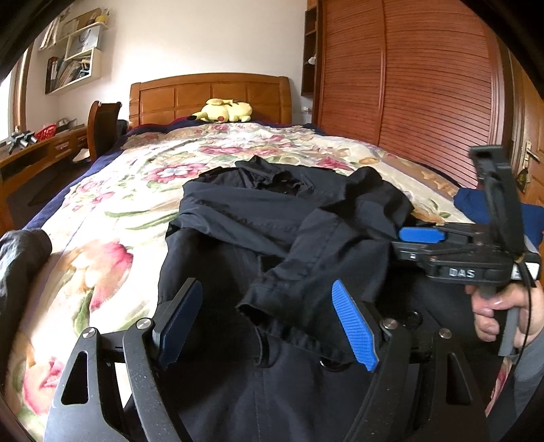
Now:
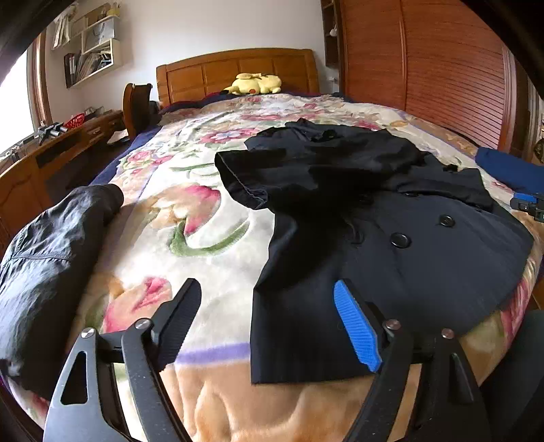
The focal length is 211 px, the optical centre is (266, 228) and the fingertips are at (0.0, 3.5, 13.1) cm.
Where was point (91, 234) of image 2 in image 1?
[14, 292]
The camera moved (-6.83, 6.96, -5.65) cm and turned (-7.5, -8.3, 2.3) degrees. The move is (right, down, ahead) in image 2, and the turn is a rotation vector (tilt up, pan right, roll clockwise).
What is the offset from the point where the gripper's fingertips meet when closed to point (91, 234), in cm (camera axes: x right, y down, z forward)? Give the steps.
In image 1: (14, 292)
Lens distortion: too large to triangulate
Estimated depth ≈ 21.6 cm
Right of the camera ≈ -24.2 cm
Down from the camera ≈ 0.8 cm
From the fingertips = (right, down, depth) - fingertips = (-24.2, 0.8, 21.6) - (0.0, 3.5, 13.1) = (-24.2, -2.7, 8.5) cm
Between the fingers? no
